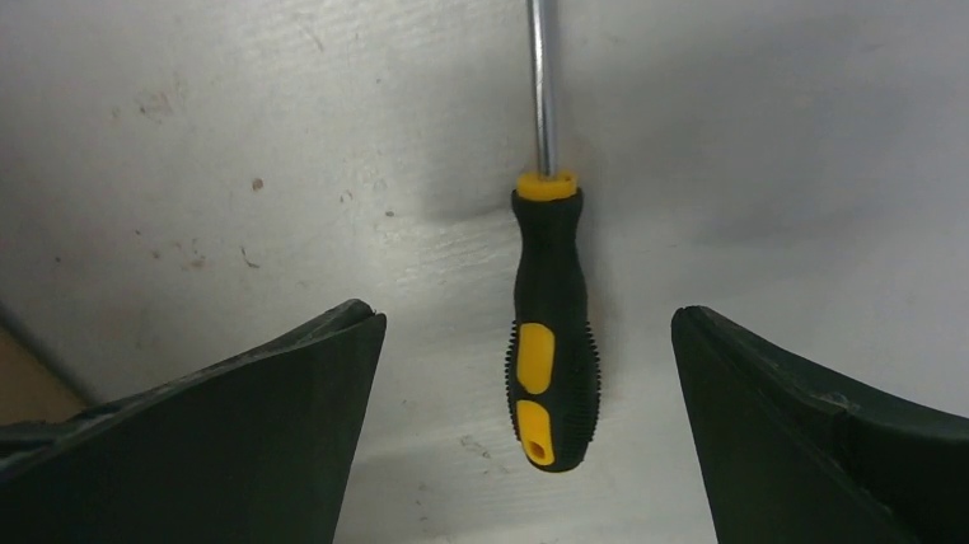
Euclidean distance to the screwdriver at pixel (552, 360) from fingertips (mm): 23
